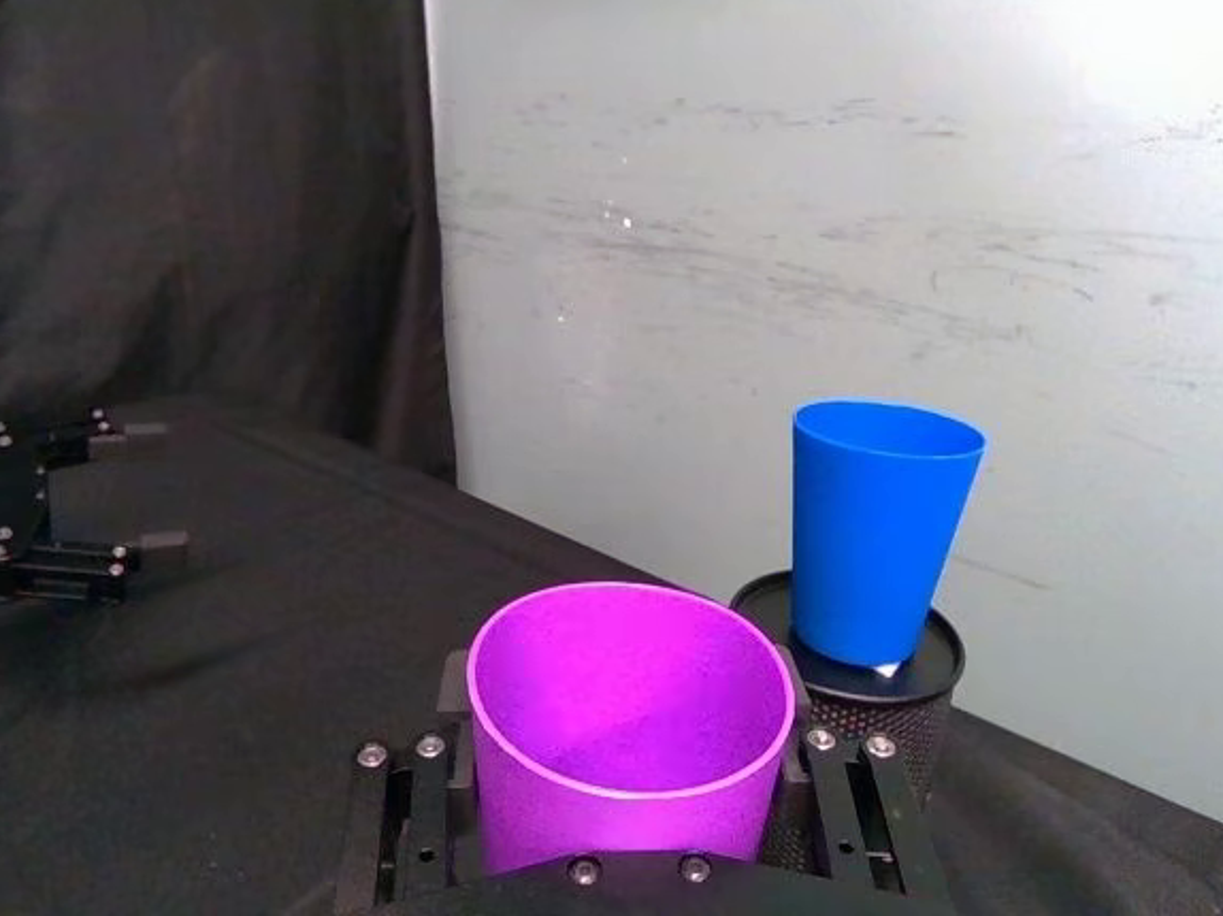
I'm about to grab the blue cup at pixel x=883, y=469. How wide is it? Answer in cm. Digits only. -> 5
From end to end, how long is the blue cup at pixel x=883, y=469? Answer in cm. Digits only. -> 9
